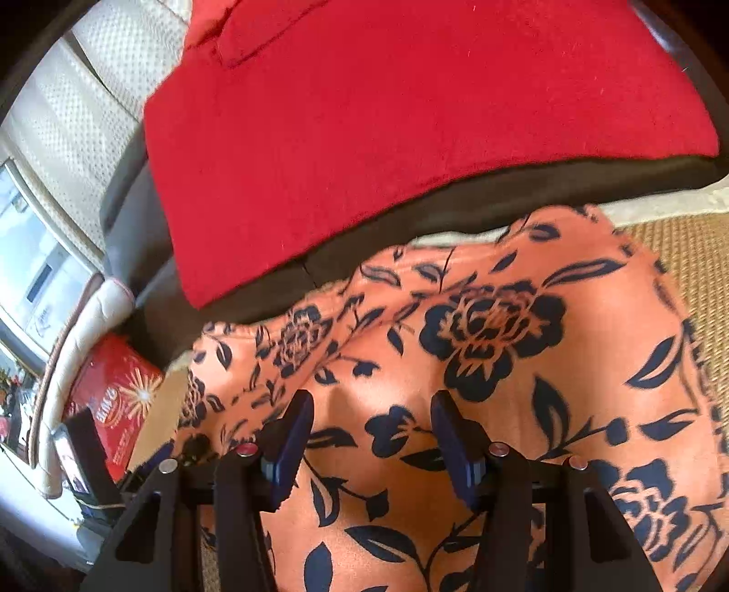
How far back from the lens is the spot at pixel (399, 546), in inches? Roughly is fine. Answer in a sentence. The distance from the camera to the spot at pixel (399, 546) is 3 in.
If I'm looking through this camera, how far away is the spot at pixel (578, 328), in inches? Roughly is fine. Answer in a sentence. The range from the camera to the spot at pixel (578, 328) is 4 in.
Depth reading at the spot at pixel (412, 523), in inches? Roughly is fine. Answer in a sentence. Along the camera's viewing axis, the spot at pixel (412, 523) is 4 in out.
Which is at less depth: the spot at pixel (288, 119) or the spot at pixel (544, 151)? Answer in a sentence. The nearer to the camera, of the spot at pixel (288, 119) and the spot at pixel (544, 151), is the spot at pixel (544, 151).
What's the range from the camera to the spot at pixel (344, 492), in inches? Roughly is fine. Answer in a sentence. From where the picture was taken, the spot at pixel (344, 492) is about 4 in away.
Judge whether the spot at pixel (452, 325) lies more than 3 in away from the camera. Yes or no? yes
